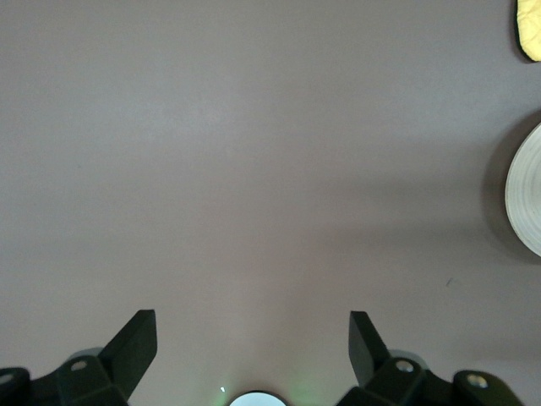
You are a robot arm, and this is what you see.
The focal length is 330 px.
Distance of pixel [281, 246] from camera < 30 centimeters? No
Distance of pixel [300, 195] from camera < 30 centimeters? No
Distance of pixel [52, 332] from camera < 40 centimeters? No
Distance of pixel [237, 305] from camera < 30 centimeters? No
